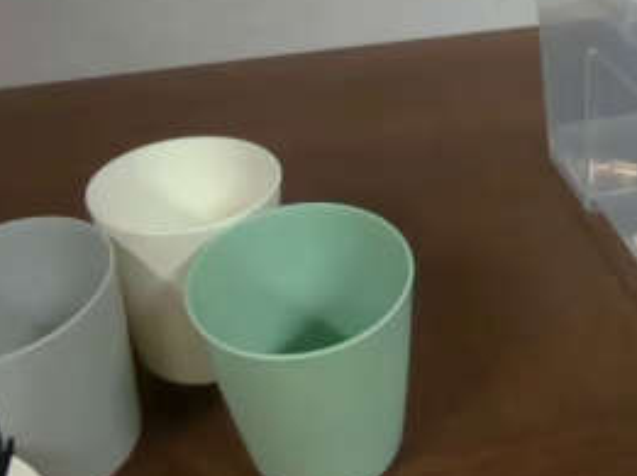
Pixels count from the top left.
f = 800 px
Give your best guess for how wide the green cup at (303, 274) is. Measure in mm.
65 mm.
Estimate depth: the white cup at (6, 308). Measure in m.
0.304 m.
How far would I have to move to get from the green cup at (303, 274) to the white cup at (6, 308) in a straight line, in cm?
11.6 cm.
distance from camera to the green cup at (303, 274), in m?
0.305 m.
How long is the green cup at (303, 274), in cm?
10.2 cm.
